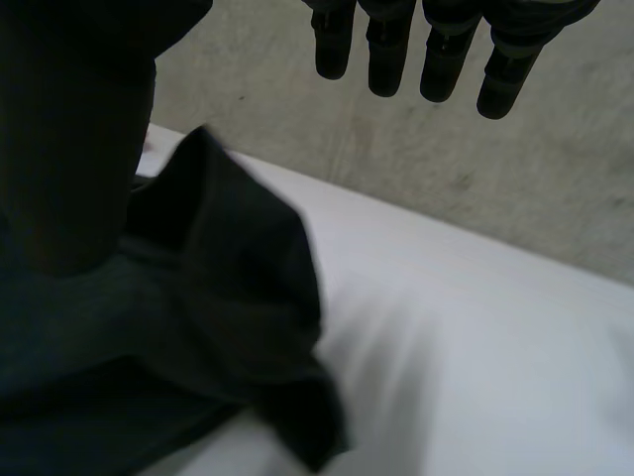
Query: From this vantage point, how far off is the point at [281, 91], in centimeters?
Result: 68.0
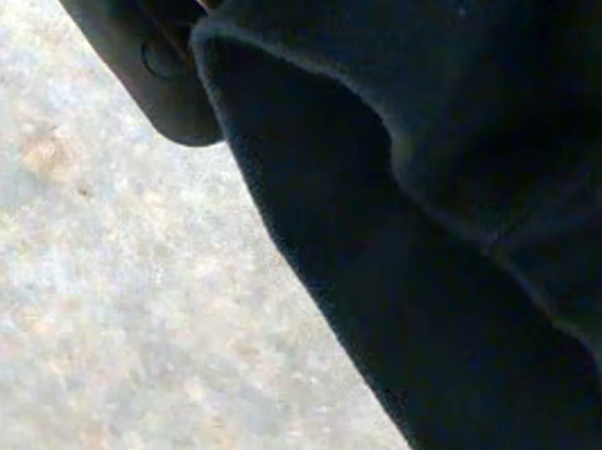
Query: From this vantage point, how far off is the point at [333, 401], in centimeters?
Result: 61.2
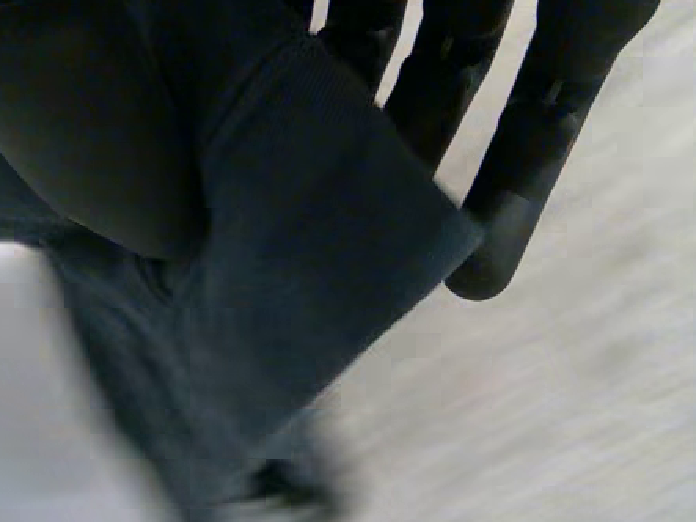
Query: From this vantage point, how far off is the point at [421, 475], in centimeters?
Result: 51.9
